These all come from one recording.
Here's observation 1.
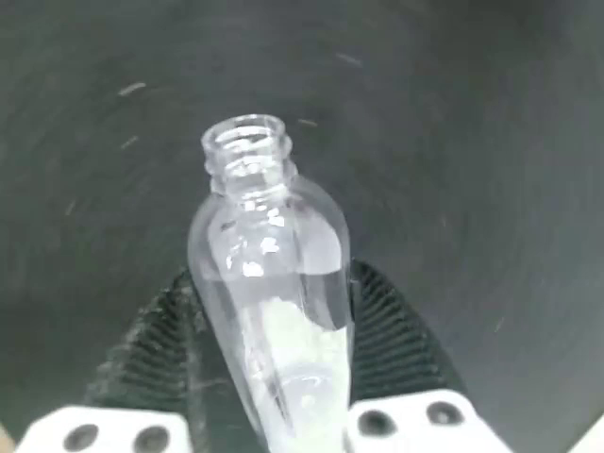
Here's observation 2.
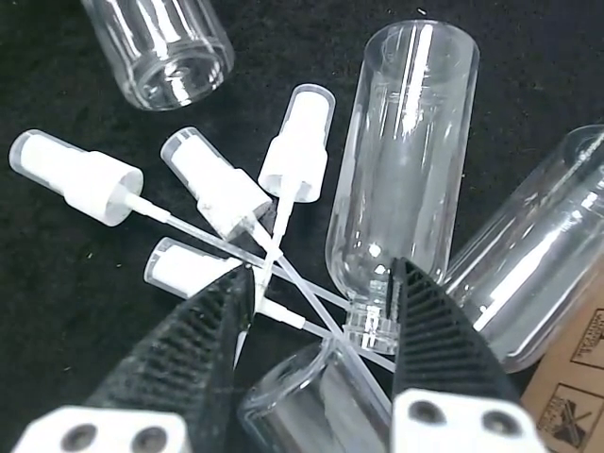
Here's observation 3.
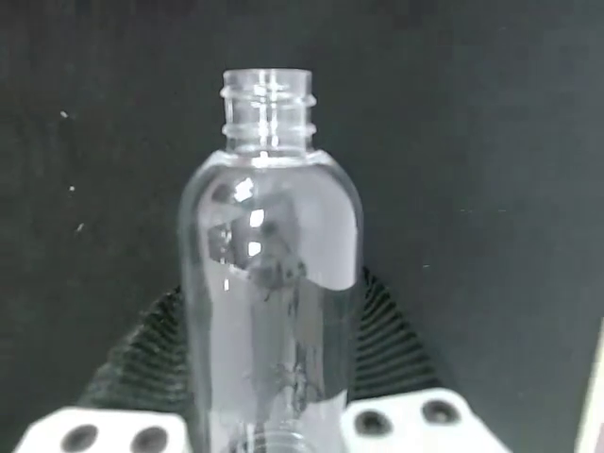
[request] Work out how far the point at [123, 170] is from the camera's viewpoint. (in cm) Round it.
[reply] ~13 cm
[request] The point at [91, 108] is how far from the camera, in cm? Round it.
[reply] ~13 cm
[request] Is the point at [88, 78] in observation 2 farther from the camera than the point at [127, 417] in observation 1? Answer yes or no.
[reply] yes
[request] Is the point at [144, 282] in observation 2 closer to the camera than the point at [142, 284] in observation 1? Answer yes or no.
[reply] no
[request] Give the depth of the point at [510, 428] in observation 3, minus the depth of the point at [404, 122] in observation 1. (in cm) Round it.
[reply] 9 cm
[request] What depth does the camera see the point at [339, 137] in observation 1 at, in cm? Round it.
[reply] ~13 cm
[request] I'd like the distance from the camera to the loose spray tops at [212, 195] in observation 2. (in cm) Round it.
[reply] ~17 cm
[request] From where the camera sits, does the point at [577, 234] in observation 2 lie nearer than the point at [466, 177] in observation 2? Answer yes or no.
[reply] yes
